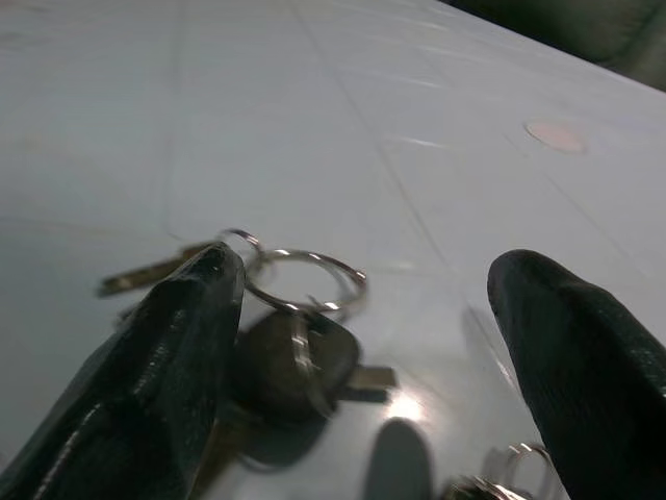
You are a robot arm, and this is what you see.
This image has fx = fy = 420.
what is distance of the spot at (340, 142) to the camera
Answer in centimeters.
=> Roughly 22 cm
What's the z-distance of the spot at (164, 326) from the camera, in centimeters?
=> Roughly 7 cm
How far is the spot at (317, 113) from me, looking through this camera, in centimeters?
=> Roughly 24 cm
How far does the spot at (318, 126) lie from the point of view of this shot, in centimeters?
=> Roughly 23 cm
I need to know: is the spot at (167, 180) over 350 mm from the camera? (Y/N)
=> N
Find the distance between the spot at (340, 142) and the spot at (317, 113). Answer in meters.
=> Roughly 0.03 m
